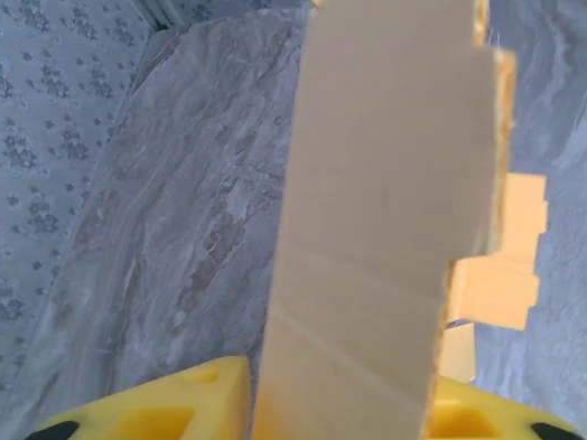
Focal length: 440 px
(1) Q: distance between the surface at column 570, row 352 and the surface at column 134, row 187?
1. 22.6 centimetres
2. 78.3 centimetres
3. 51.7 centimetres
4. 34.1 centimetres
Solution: 3. 51.7 centimetres
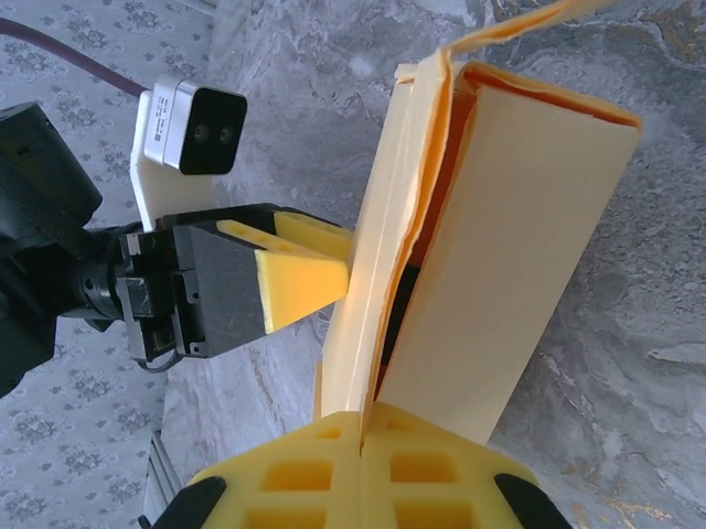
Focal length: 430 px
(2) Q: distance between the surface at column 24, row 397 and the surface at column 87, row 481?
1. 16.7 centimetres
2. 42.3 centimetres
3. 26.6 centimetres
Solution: 1. 16.7 centimetres
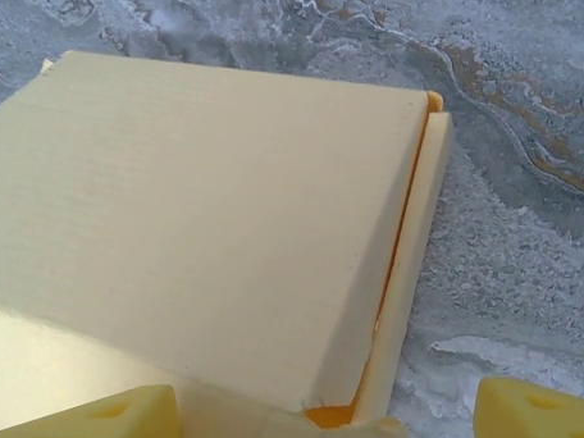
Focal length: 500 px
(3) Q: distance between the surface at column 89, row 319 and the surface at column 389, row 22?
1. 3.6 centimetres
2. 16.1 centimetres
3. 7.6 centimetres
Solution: 2. 16.1 centimetres
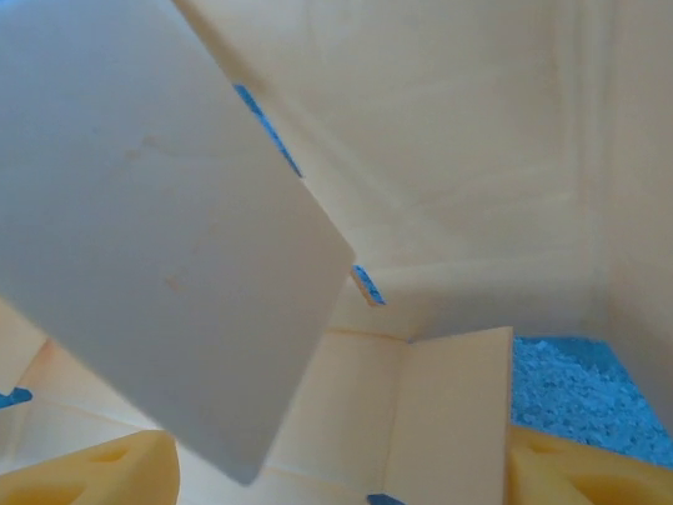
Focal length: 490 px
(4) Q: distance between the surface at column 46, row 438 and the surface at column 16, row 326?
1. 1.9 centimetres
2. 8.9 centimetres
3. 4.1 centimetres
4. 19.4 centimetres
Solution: 3. 4.1 centimetres
